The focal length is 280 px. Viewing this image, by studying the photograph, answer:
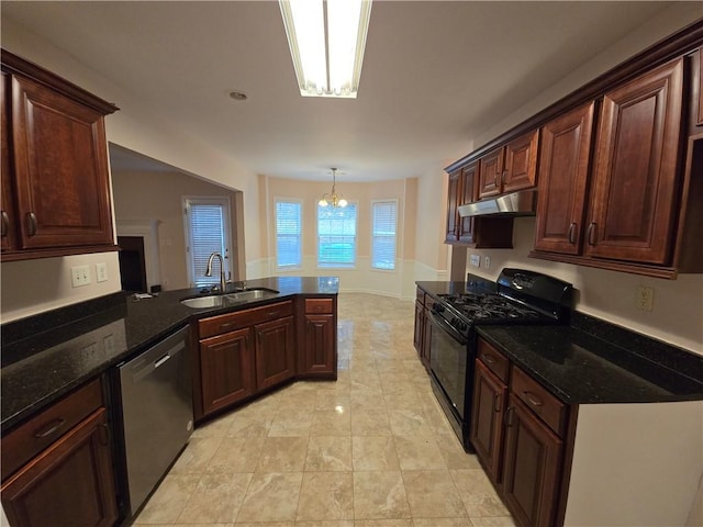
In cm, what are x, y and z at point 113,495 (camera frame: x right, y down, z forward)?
(-112, 109, 133)

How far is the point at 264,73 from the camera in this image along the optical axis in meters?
1.87

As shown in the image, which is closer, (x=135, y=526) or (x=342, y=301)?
(x=135, y=526)

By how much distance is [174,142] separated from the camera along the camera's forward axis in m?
2.80

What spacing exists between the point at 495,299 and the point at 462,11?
2006 mm

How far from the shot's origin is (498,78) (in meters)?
1.89

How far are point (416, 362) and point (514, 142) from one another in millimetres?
2379

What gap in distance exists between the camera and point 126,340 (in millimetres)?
1484

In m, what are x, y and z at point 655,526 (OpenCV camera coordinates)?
(1.24, 1.07, 1.15)

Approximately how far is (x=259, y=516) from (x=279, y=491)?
16cm

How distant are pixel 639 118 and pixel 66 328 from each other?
306 cm

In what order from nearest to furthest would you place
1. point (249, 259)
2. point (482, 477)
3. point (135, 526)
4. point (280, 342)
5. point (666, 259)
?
point (666, 259) → point (135, 526) → point (482, 477) → point (280, 342) → point (249, 259)

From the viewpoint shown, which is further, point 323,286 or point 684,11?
point 323,286

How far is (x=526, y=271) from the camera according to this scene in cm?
228

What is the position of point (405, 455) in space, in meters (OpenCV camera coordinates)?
(0.37, 1.31, 1.92)

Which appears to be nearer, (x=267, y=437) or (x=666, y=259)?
(x=666, y=259)

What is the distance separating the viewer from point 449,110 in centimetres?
240

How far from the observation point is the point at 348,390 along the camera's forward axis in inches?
106

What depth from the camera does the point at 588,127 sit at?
4.66 feet

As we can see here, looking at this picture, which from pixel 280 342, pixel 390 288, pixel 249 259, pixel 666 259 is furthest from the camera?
pixel 390 288

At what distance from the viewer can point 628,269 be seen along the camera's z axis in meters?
1.21

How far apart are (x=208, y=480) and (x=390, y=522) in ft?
3.62

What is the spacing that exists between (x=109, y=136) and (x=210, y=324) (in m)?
1.49
